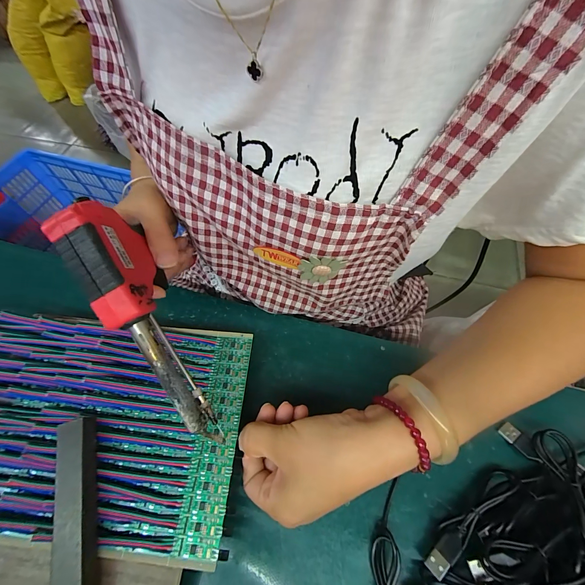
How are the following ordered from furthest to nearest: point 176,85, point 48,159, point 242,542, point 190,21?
point 48,159 > point 242,542 > point 176,85 > point 190,21

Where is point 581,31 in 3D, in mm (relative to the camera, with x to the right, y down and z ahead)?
(115, -103, 112)

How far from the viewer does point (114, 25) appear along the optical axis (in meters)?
0.18

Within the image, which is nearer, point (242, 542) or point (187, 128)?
point (187, 128)

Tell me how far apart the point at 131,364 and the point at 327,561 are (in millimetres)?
223

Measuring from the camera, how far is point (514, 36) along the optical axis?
11.8cm

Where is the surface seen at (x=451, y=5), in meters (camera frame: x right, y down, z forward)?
(0.067, -0.121, 0.119)

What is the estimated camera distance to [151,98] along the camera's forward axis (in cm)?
20.2

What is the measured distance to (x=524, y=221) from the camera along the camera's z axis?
21.2 centimetres

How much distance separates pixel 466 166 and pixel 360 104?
0.221 ft

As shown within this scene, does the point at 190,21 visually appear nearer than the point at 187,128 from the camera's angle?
Yes

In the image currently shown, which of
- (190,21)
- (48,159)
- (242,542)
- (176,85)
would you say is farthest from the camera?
(48,159)

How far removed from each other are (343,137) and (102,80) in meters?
0.18

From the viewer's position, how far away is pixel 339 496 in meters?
0.17

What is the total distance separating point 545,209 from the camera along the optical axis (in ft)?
0.63

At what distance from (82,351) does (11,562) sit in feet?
0.47

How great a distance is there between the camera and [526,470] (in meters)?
0.23

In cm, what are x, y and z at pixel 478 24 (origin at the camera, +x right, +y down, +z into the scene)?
(8.2, -11.9, 12.6)

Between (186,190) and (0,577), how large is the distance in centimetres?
29.3

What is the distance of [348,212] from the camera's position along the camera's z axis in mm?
181

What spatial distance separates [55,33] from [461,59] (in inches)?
87.58

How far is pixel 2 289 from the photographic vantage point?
337mm

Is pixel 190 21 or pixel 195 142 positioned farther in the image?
pixel 195 142
